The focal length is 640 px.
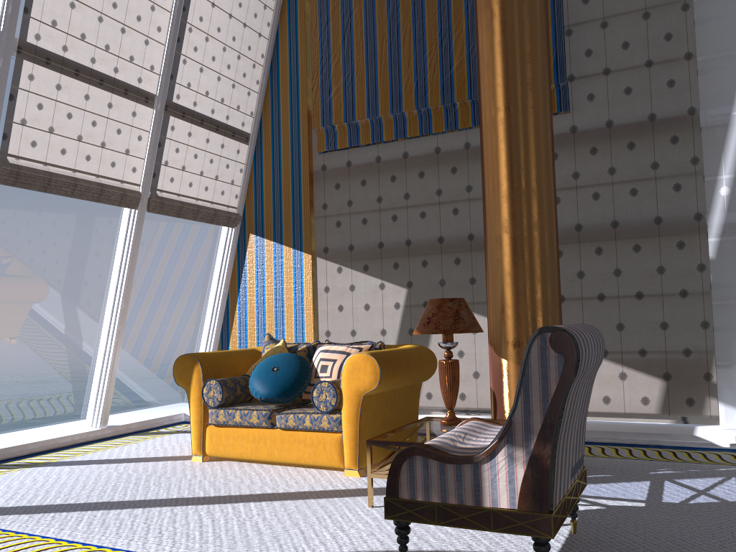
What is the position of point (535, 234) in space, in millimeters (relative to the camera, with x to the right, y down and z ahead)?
(1004, -313, 4154)

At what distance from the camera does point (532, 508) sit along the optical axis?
2.30 meters

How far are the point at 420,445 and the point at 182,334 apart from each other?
30.2 meters

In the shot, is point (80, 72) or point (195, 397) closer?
point (195, 397)

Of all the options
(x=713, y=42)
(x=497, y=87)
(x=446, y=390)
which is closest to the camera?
(x=446, y=390)

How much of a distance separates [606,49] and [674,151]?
1.12 meters

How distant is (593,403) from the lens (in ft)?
18.5

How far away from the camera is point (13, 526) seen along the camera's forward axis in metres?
3.35

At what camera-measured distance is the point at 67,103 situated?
5.18 meters

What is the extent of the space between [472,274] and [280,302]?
2.22 metres

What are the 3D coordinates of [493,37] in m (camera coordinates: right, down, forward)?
(0.75, -1.65, 4.30)

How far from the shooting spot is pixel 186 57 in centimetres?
618

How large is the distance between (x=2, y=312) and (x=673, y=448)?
26484mm

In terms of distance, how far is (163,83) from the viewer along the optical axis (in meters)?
5.97

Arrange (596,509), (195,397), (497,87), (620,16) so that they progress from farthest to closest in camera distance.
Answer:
(620,16), (195,397), (497,87), (596,509)

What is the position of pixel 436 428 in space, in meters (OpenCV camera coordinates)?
(0.86, 2.28, 9.99)

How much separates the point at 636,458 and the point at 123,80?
17.0 feet

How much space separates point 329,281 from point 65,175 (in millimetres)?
2735

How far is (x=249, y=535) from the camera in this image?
3.08 metres

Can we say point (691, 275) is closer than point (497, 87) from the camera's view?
No

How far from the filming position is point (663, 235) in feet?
17.8

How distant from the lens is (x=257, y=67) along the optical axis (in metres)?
7.12

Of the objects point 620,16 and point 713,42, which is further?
point 620,16
